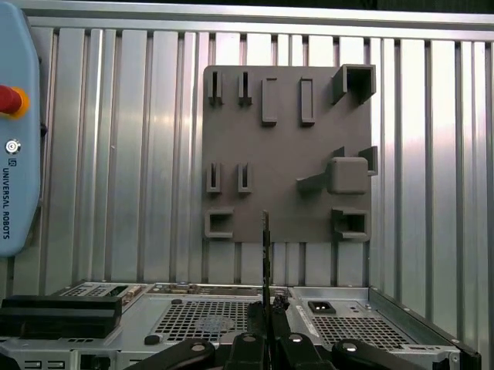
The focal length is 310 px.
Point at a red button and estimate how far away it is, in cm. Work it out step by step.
Location: (12, 103)
Edge pixels: (11, 88), (11, 113)
Size in the image = 113 - 88 = 25 px
Actual size ≈ 2.7 cm
Depth = focal length · actual size / size in the image = 310 · 2.7 / 25 = 33.5 cm
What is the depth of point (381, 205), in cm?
37.7
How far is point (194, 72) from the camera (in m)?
0.382
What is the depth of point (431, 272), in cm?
37.4
